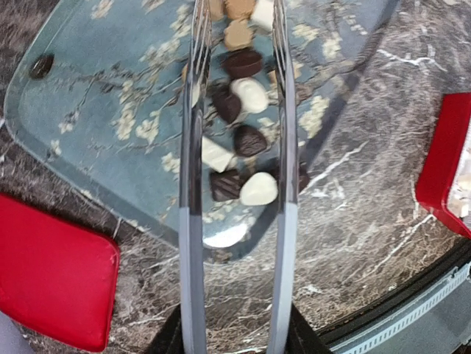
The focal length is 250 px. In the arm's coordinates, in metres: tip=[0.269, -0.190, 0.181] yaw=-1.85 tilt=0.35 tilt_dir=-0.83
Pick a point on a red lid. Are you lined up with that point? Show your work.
Red lid: at (51, 265)
Spot straight below the gripper: (203, 215)
Error right in the picture ≈ -0.181 m
Error up in the picture ≈ -0.058 m
Picture right, in the arm's axes = (cos(yaw), sin(yaw)) = (cos(-1.85), sin(-1.85)) = (-0.276, -0.961)
Picture up, in the arm's axes = (-sin(yaw), cos(yaw)) = (0.961, -0.276)
Move = error right * picture right + error up * picture up = -0.181 * (-0.276, -0.961) + (-0.058) * (0.961, -0.276) = (-0.006, 0.190) m
New position = tip + move = (0.269, -0.190) + (-0.006, 0.190) = (0.263, 0.000) m
Length of the move = sqrt((-0.006)^2 + 0.190^2) = 0.190 m
Lined up (within 0.02 m)? 0.190 >= 0.02, so no
